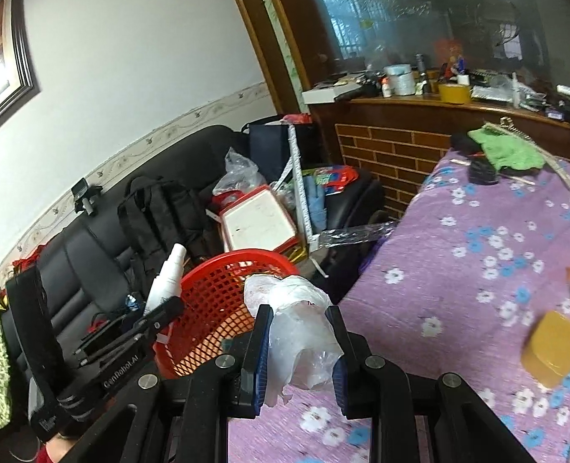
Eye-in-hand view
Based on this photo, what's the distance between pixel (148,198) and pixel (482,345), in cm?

86.8 centimeters

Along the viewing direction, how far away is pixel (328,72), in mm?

1053 millimeters

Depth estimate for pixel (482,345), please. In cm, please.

17.9 centimeters

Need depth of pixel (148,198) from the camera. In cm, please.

73.3 centimeters

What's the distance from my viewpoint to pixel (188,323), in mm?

344 millimeters

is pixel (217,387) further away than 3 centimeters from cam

yes

